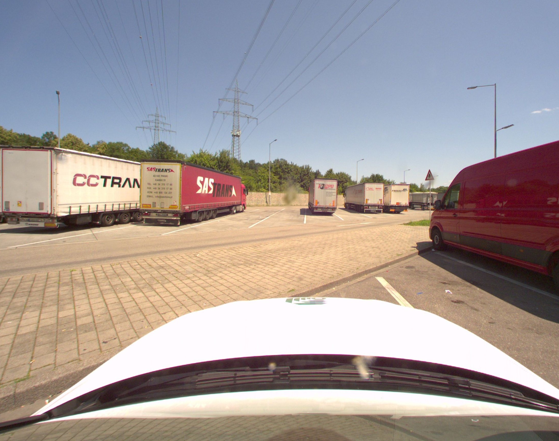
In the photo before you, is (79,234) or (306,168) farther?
(306,168)

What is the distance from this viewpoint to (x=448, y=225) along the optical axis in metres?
6.86

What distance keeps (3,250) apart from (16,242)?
1920 mm

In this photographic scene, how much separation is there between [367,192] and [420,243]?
23850 millimetres

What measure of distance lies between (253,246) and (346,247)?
9.57ft

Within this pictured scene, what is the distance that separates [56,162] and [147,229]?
16.2ft

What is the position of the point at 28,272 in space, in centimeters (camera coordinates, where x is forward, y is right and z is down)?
(597, -534, 109)

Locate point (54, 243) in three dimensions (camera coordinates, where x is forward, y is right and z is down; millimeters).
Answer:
(10861, -8832, 839)

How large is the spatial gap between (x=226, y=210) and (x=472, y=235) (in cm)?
2088

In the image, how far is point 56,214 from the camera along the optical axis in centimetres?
1259

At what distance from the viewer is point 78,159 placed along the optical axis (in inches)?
525

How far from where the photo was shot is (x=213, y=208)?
21.0 m

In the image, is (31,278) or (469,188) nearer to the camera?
(31,278)

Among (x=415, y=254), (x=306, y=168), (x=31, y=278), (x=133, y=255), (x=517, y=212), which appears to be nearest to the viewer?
(x=517, y=212)

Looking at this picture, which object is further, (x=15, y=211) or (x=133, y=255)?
(x=15, y=211)

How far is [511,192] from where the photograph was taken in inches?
175

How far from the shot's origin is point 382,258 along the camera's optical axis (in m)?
6.33

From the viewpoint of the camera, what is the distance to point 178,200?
15.3 meters

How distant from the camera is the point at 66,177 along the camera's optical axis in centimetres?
1288

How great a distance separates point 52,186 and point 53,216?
1384 mm

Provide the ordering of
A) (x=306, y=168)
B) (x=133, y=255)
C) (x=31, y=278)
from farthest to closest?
(x=306, y=168) > (x=133, y=255) > (x=31, y=278)

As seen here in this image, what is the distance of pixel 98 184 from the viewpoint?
1474 centimetres

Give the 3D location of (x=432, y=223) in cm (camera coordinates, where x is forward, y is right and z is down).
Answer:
(801, 522, 12)
